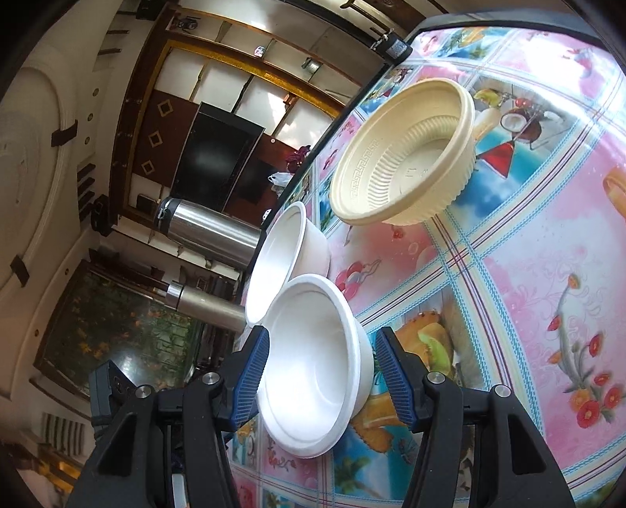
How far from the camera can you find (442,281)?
0.133 meters

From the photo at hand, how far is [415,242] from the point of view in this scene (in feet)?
0.545

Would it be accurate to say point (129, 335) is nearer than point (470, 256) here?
No

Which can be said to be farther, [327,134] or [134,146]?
[134,146]

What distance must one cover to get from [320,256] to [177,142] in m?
2.657

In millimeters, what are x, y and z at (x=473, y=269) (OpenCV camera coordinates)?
(91, 7, 115)

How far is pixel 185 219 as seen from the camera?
553 millimetres

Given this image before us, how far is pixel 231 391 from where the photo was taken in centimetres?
7.1

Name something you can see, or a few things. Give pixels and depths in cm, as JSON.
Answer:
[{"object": "cream ribbed bowl", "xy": [404, 155], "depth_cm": 21.4}]

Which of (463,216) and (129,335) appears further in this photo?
(129,335)

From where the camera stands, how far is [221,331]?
1795 millimetres

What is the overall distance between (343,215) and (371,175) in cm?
8.3

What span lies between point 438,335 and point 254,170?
2.589 meters

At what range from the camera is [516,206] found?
10.0cm

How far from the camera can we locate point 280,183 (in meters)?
2.381

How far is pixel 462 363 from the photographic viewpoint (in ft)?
0.323

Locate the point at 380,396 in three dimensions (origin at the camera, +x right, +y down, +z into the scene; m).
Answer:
(0.044, 0.093, 0.135)

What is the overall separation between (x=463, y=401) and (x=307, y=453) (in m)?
0.103
